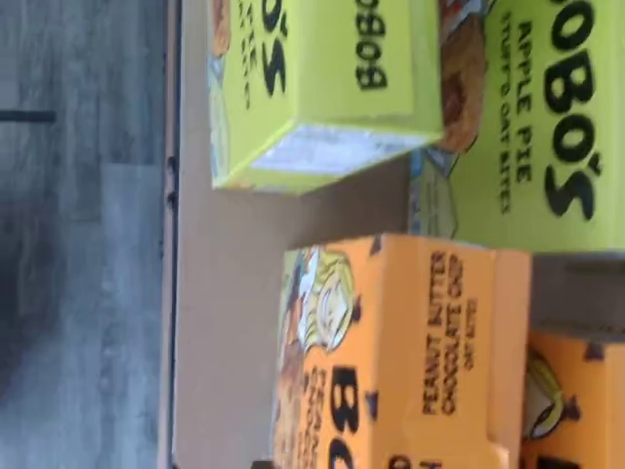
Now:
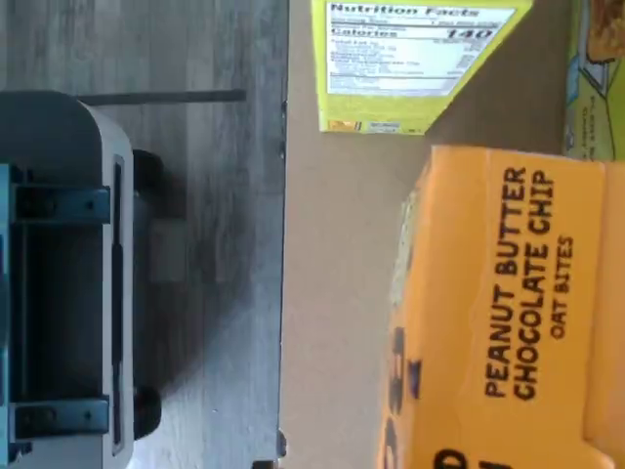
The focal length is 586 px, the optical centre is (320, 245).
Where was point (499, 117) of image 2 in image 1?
[361, 183]
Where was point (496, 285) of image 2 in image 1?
[428, 334]
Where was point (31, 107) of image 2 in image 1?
out of view
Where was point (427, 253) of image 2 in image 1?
[380, 312]
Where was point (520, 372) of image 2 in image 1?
[445, 395]
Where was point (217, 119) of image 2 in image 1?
[21, 141]
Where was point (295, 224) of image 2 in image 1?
[190, 271]
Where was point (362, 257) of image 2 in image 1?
[252, 300]
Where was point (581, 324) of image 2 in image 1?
[482, 359]
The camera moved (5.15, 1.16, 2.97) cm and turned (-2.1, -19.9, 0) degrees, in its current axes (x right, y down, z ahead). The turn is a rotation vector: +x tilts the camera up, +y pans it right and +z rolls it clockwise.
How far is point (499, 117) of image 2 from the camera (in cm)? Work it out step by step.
Match in image 1: (361, 183)
Lens distortion: small
Without the rotation = (361, 183) rotated by (2.1, 19.9, 0) degrees = (580, 154)
Shift in x = 580 − 499 = 81 px
Pixels from centre = 580 − 320 = 260 px
Depth = (focal length × move right − pixels from centre × move ahead) / shift = (586 × 5.15 − 260 × 2.97) / 81 = (3017.9 − 772.2) / 81 = 2245.7 / 81 = 27.7 cm
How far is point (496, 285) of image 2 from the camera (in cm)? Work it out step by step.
Match in image 1: (428, 334)
Lens distortion: small
Without the rotation = (428, 334) rotated by (2.1, 19.9, 0) degrees = (662, 323)
Shift in x = 662 − 496 = 166 px
Pixels from centre = 662 − 320 = 342 px
Depth = (focal length × move right − pixels from centre × move ahead) / shift = (586 × 5.15 − 342 × 2.97) / 166 = (3017.9 − 1015.74) / 166 = 2002.16 / 166 = 12.1 cm
